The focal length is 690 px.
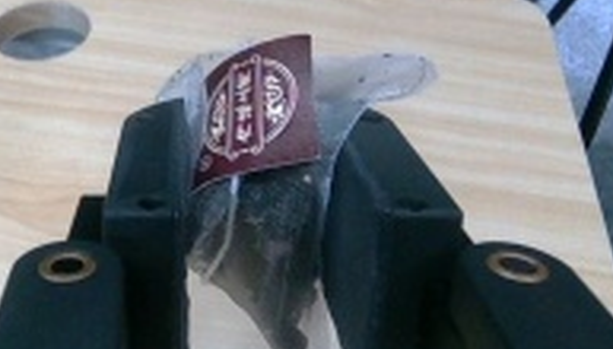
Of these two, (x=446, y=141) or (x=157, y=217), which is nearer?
(x=157, y=217)

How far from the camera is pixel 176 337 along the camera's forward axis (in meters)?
0.078

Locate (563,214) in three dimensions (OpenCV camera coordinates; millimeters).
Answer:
(96, 14, 285)

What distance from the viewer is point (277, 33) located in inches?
13.51

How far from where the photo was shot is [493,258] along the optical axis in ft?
0.248

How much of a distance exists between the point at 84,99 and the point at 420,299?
0.809ft

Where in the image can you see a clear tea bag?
[249, 226]

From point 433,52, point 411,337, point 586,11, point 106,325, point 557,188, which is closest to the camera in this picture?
point 106,325

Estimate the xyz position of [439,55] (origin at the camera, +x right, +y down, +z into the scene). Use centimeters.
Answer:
(6.2, -5.7, 34.3)

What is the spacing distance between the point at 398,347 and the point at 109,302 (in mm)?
35

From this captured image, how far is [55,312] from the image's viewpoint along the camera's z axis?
0.201ft

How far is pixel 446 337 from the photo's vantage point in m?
0.078

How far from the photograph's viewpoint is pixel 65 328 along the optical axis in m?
0.059

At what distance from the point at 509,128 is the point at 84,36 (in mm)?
208

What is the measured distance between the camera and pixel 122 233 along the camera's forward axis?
72 millimetres

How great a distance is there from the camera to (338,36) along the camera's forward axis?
0.346 m

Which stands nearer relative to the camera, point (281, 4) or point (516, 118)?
point (516, 118)

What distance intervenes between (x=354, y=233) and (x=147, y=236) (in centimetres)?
2.4
